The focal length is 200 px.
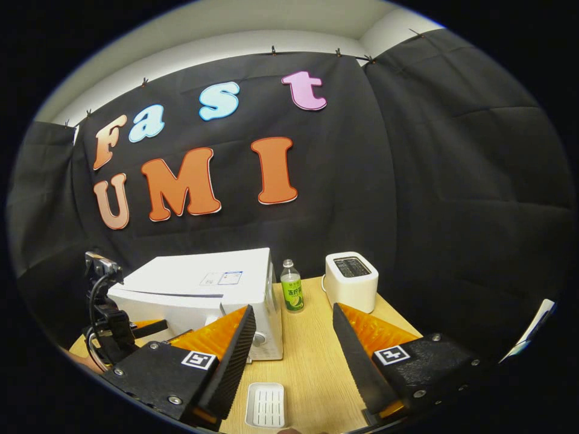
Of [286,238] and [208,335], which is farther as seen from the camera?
[286,238]

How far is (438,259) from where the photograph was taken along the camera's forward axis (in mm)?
587

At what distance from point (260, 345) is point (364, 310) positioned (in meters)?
0.32

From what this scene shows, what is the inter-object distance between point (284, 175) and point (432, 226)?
64.0cm

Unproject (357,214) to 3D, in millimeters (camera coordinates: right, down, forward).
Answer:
(285, -14, 776)

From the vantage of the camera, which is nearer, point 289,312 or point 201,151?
point 289,312

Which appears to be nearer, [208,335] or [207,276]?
[208,335]

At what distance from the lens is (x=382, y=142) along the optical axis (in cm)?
74.1

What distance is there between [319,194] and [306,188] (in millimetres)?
58

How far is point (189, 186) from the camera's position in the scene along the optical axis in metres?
0.71

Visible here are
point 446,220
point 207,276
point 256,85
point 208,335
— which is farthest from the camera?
point 256,85

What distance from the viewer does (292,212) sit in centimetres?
75.4

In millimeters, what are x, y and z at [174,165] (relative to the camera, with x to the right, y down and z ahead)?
(-486, -251, 687)

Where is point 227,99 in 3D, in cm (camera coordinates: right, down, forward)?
(-26.9, -58.1, 66.0)

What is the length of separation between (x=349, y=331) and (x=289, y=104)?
33.62 inches

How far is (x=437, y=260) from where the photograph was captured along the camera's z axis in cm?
59.2

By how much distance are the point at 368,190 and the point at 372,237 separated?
0.773 ft

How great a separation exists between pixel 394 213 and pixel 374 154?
311mm

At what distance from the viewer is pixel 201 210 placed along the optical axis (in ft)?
2.39

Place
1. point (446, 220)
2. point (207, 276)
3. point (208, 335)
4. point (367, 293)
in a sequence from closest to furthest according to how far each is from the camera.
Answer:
point (208, 335) → point (207, 276) → point (367, 293) → point (446, 220)

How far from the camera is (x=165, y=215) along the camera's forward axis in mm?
719

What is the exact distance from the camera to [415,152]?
0.64m

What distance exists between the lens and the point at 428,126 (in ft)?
1.76
